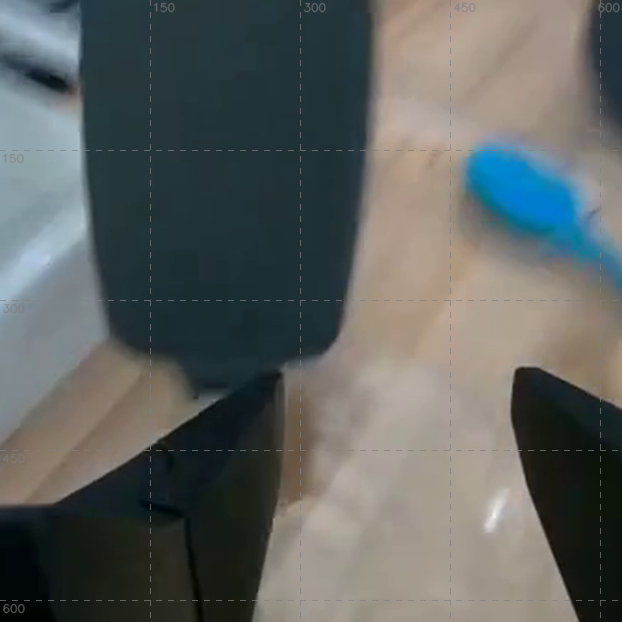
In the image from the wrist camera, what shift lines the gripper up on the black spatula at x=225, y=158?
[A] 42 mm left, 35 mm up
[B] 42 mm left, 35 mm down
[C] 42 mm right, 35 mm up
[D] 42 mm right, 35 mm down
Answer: A
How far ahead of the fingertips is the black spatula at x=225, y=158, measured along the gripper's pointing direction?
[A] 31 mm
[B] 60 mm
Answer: B
